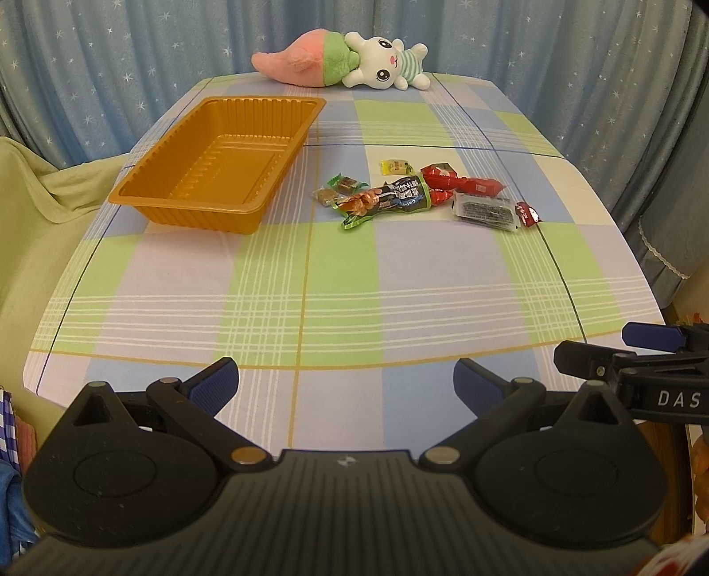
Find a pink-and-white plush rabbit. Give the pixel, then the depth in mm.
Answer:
[346, 66], 570 mm

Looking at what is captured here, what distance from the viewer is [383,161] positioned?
0.446m

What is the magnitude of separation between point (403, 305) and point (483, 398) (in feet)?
0.678

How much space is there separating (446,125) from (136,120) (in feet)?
3.130

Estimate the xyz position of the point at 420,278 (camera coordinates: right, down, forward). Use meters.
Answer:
(0.074, -0.002, 0.327)

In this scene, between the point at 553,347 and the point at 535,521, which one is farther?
the point at 553,347

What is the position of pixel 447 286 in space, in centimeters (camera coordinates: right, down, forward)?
(10.1, 0.6, 32.1)

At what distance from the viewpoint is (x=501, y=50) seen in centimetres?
72.4

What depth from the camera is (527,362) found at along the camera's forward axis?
268mm

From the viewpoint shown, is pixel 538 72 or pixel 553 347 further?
pixel 538 72

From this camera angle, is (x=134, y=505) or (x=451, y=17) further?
(x=451, y=17)

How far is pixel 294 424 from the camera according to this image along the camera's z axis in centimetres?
24.2

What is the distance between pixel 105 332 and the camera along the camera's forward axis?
28.2 centimetres

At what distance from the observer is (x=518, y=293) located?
0.314 m

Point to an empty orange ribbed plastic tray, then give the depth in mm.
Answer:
[221, 163], 450 mm

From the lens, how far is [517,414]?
0.234ft

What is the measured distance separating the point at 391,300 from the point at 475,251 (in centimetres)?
12.0

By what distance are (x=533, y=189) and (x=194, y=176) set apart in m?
0.505

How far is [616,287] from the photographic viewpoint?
1.035 feet
